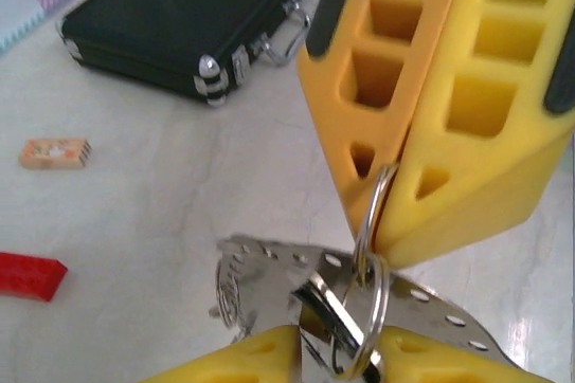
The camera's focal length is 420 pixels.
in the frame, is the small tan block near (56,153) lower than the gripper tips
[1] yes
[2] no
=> [2] no
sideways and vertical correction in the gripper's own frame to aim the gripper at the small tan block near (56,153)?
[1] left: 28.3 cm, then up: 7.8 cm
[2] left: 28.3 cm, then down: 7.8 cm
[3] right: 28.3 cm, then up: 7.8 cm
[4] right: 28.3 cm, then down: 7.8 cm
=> [2] left: 28.3 cm, then down: 7.8 cm
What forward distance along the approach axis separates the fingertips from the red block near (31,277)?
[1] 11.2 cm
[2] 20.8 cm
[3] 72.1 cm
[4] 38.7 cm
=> [2] 20.8 cm
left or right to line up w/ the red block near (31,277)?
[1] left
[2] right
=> [1] left
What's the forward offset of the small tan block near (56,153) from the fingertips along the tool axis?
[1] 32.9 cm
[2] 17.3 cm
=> [1] 32.9 cm
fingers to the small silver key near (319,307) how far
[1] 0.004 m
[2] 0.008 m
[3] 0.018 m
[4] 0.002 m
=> [3] 0.018 m
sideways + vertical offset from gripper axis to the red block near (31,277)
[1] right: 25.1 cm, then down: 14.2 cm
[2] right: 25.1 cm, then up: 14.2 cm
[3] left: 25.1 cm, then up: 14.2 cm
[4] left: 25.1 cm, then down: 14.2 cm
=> [4] left: 25.1 cm, then down: 14.2 cm
